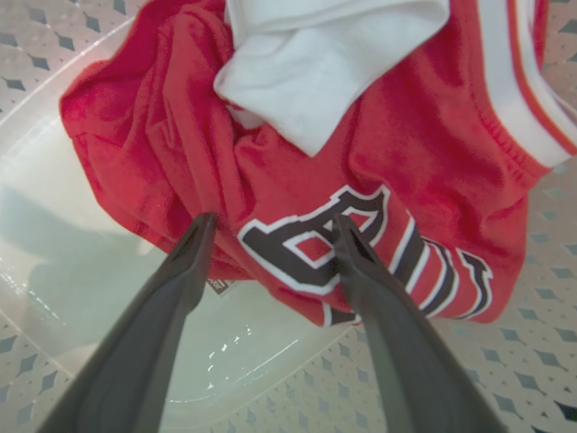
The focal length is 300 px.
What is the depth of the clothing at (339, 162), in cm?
11.6
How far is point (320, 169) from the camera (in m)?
0.11
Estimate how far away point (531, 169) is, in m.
0.10
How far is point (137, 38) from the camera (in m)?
0.11
